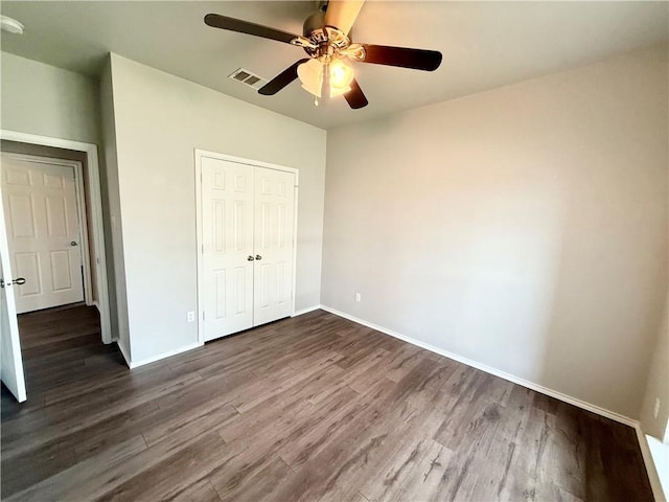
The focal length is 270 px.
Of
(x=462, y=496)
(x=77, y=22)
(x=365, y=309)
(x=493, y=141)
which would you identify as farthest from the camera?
(x=365, y=309)

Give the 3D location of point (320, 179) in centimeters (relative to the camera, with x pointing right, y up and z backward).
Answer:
(-21, 105, -396)

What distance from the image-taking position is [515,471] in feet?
5.40

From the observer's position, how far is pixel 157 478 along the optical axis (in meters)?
1.49

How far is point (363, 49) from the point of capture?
1.49 m

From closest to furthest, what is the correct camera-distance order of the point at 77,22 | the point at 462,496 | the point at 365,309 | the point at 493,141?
the point at 462,496
the point at 77,22
the point at 493,141
the point at 365,309

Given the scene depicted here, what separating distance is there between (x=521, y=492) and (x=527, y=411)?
0.80m

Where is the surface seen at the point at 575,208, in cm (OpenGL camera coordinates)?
(191, 34, -214)

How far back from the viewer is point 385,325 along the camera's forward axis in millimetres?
3469

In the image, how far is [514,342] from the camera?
2506mm

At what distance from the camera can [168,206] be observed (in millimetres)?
2543

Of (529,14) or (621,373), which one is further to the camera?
(621,373)

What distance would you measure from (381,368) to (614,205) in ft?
7.56

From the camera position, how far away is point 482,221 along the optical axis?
8.56 ft

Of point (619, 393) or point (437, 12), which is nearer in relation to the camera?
point (437, 12)

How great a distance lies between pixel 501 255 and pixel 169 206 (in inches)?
124

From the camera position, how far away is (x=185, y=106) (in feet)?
8.36

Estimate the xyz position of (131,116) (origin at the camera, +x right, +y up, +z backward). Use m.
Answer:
(-1.69, 1.12, -2.24)

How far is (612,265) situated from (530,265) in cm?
50

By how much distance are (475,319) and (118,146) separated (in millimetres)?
3578

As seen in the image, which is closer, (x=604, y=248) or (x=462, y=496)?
(x=462, y=496)

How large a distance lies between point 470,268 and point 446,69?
1.79 m

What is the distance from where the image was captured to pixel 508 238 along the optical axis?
2.47 metres
